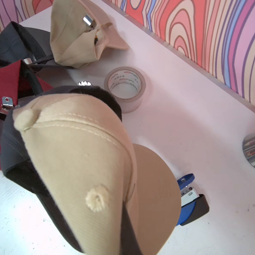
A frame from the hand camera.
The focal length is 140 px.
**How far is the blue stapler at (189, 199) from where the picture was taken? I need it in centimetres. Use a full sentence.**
Relative to the camera, the blue stapler at (189, 199) sits at a depth of 27.2cm.

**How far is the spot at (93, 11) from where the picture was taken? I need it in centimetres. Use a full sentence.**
Relative to the camera, the spot at (93, 11) sits at a depth of 39.1cm.

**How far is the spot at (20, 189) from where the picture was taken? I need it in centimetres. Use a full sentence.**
Relative to the camera, the spot at (20, 189) sits at a depth of 28.2cm.

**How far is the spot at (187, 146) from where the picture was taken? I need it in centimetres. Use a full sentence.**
Relative to the camera, the spot at (187, 146) sits at a depth of 33.7cm.

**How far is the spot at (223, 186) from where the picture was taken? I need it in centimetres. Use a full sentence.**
Relative to the camera, the spot at (223, 186) sits at a depth of 30.9cm.

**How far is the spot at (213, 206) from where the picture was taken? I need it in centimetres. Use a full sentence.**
Relative to the camera, the spot at (213, 206) sits at a depth of 29.4cm.

